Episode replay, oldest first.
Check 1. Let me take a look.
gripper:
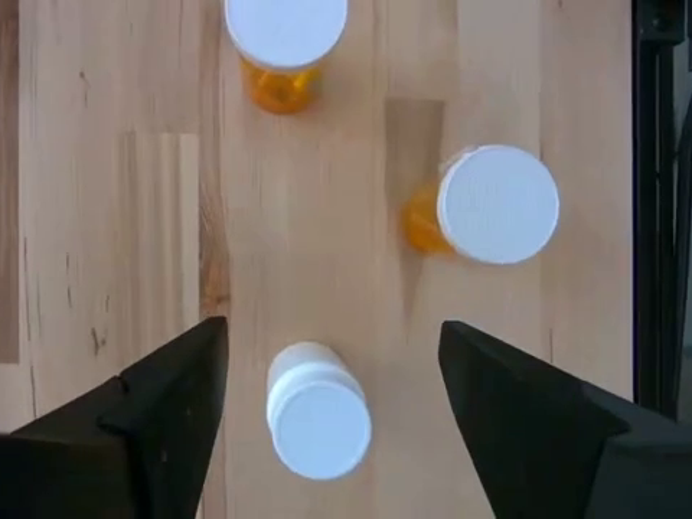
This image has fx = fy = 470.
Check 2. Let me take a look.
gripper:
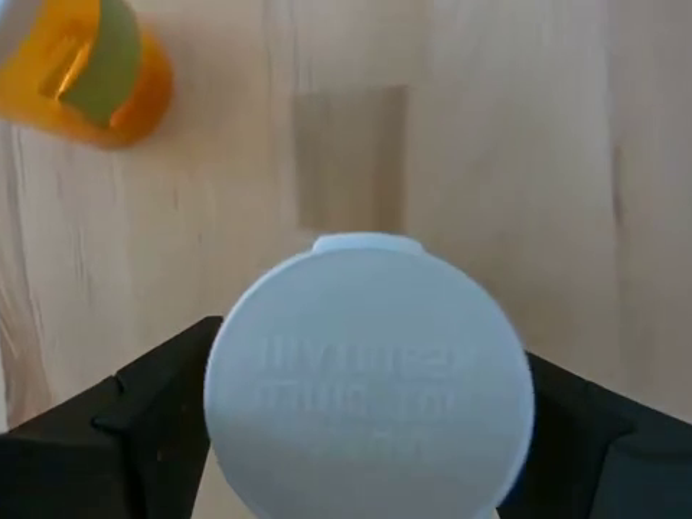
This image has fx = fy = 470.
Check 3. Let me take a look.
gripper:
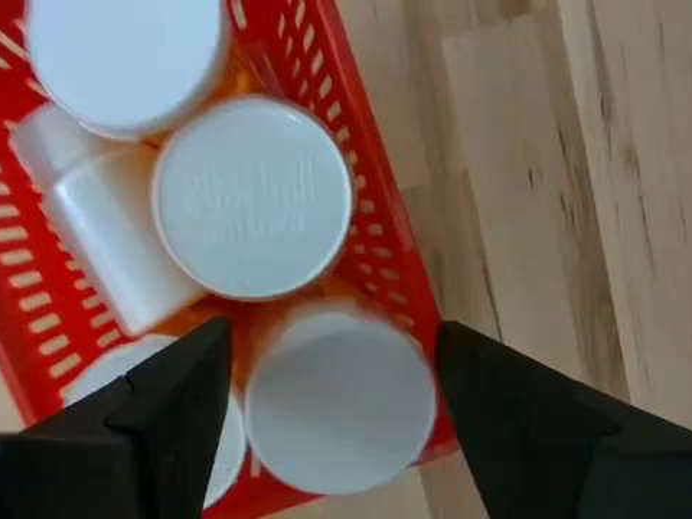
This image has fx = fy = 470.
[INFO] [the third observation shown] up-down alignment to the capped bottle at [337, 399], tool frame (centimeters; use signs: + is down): +1.2
